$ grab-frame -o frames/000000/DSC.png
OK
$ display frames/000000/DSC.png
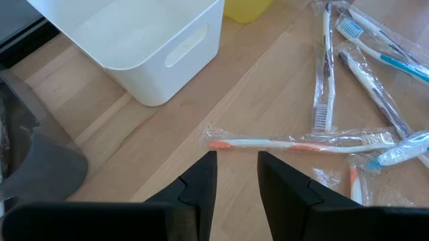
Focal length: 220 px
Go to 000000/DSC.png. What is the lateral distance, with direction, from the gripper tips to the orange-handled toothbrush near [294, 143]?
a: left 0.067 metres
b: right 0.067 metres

b: right 0.067 metres

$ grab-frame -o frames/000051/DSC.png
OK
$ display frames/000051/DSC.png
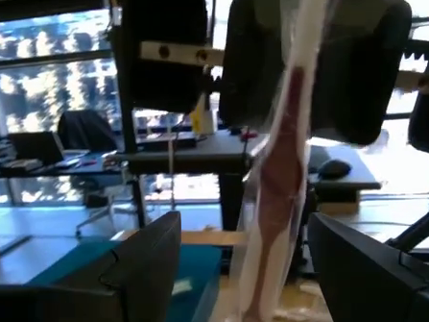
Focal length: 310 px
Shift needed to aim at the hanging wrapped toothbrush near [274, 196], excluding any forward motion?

right 0.007 metres, then up 0.018 metres

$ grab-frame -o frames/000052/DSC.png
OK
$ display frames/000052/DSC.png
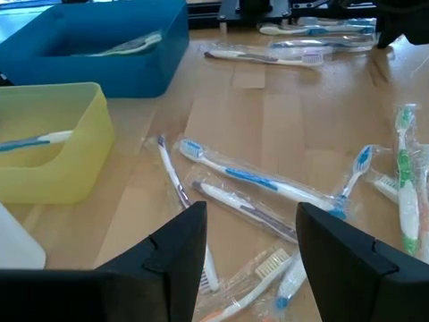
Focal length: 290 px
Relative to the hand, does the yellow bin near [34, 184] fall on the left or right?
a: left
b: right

a: left

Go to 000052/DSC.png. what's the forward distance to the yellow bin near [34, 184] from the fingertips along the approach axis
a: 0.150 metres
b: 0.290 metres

a: 0.150 metres

